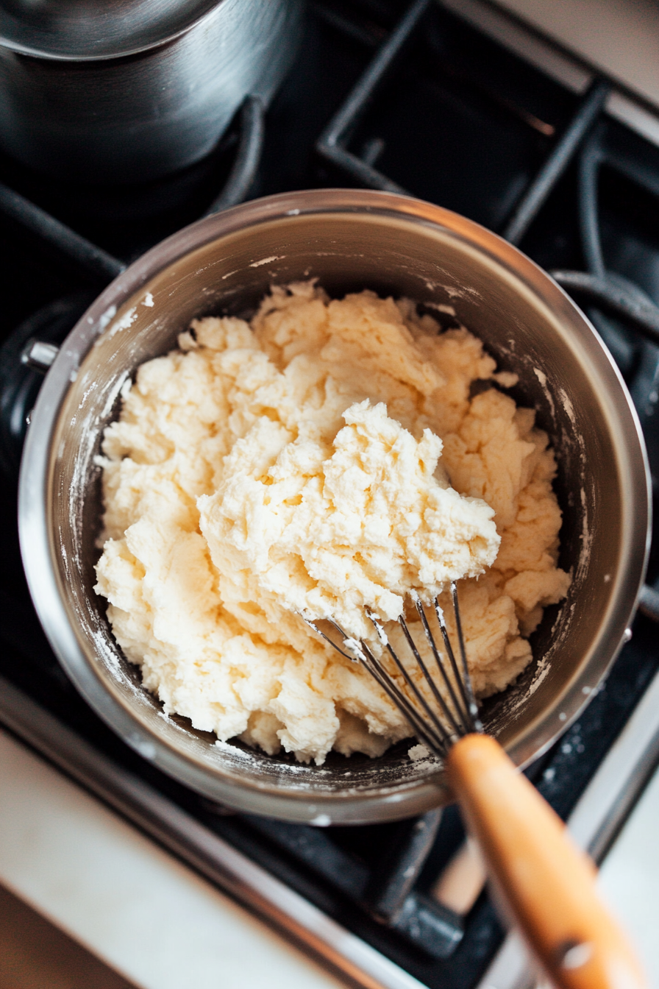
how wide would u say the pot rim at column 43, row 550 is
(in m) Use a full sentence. For the pot rim at column 43, row 550, the width is 0.193 metres.
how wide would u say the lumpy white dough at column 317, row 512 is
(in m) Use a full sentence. For the lumpy white dough at column 317, row 512, the width is 0.161 metres.
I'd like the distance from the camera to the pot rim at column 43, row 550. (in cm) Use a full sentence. Relative to the camera, the pot rim at column 43, row 550 sits at a depth of 28.0 centimetres.
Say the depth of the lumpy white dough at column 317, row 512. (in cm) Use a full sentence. Along the camera's viewing axis, the lumpy white dough at column 317, row 512 is 30.1 centimetres out.
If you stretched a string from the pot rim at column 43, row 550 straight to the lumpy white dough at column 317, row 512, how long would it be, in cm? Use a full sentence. The segment joining the pot rim at column 43, row 550 and the lumpy white dough at column 317, row 512 has a length of 8.7 centimetres.
